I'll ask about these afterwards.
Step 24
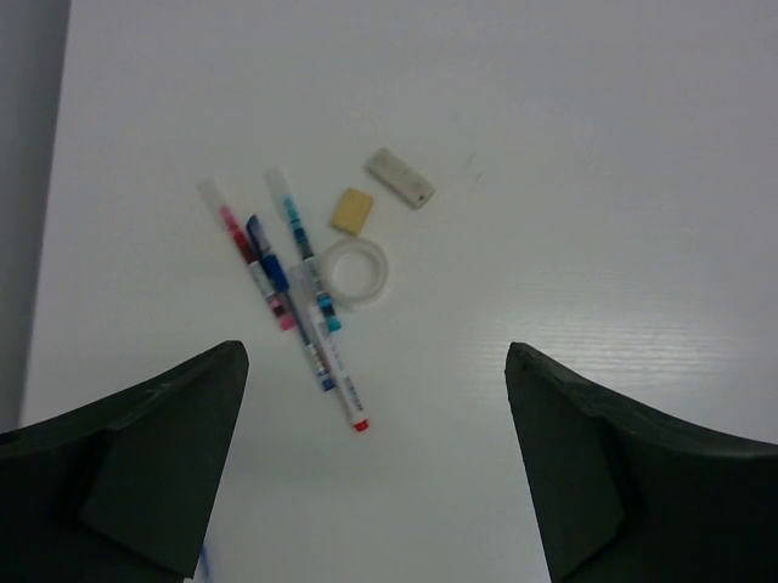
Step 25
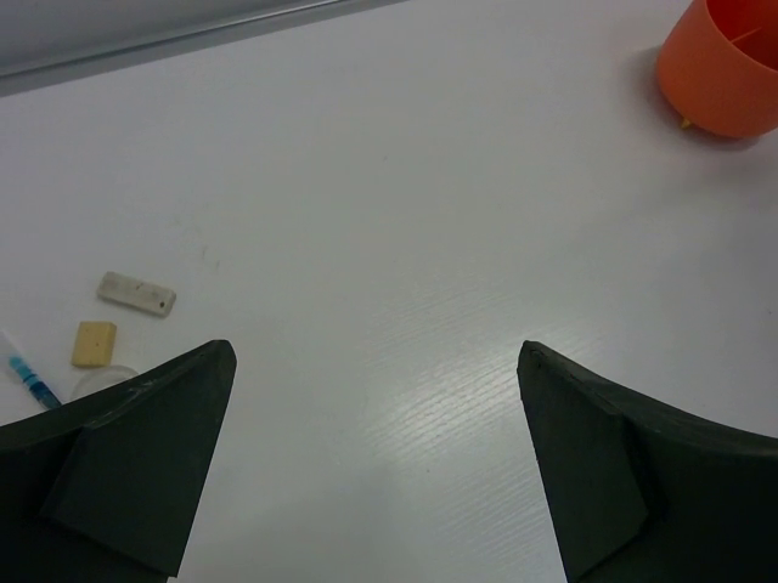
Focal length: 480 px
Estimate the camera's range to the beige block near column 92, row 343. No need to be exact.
About 34cm
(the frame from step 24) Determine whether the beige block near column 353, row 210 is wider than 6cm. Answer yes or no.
No
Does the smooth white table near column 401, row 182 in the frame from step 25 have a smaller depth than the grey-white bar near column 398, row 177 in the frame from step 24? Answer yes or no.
No
